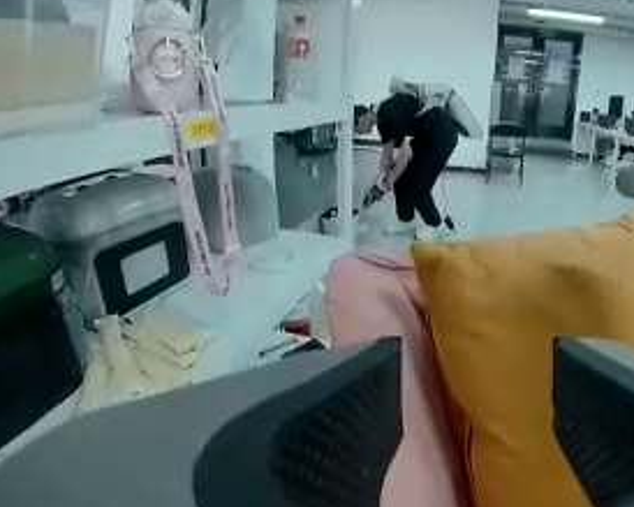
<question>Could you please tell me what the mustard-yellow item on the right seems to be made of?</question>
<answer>It seems to be made of a soft woven fabric.</answer>
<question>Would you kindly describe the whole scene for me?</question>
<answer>The view shows an indoor room with white shelves on the left holding a pink container with a strap, a bottle and some rounded containers. Pink and mustard-yellow soft items sit in front, between the dark gripper parts. In the background, a person in dark clothes is bending over near a chair and some desks.</answer>
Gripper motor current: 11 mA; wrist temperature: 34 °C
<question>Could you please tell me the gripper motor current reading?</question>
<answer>11 mA</answer>
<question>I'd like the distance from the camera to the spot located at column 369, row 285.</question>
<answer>1.4 ft</answer>
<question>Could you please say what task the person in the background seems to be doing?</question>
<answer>The person seems to be cleaning the floor with a handheld tool, while wearing something on their back.</answer>
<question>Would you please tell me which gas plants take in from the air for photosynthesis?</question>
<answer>Carbon dioxide</answer>
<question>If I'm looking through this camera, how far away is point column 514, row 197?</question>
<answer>10.6 ft</answer>
